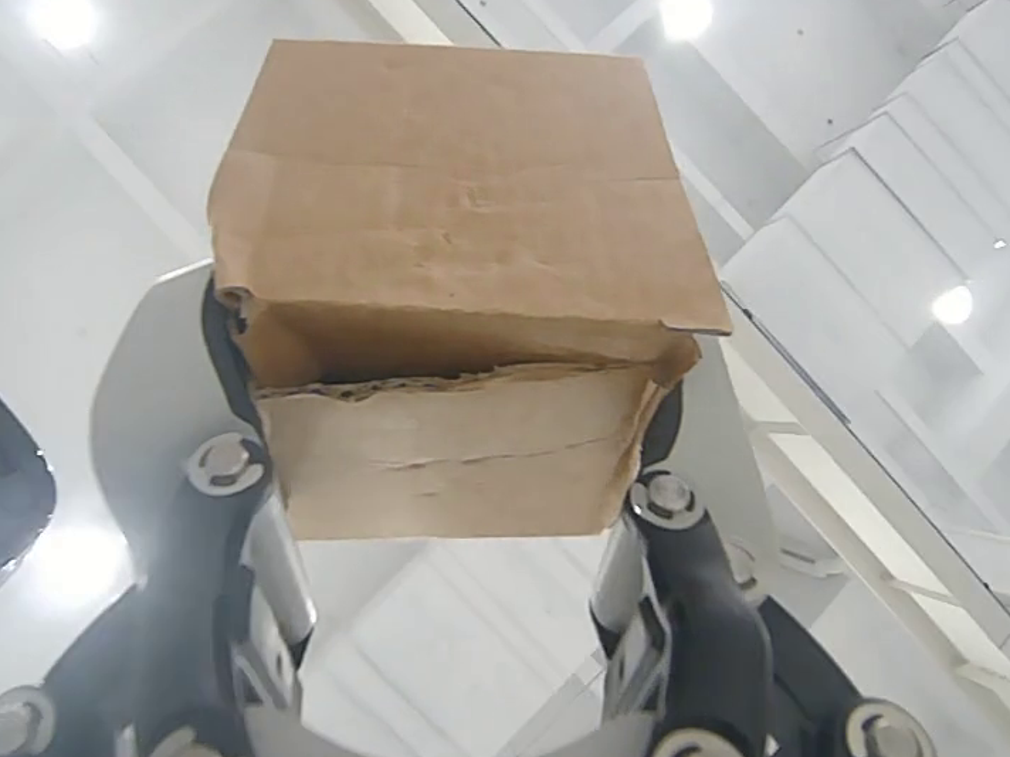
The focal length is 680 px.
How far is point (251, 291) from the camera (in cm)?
9.8
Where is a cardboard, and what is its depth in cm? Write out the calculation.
Pixel: (461, 261)
Edges: (220, 291), (716, 282)
Apparent size = √((716 - 220)² + (291 - 282)²) = 496 px
Real size ≈ 7.5 cm
Distance from the camera = focal length × real size / apparent size = 680 × 7.5 / 496 = 10.3 cm
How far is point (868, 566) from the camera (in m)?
6.143
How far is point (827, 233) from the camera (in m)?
5.886
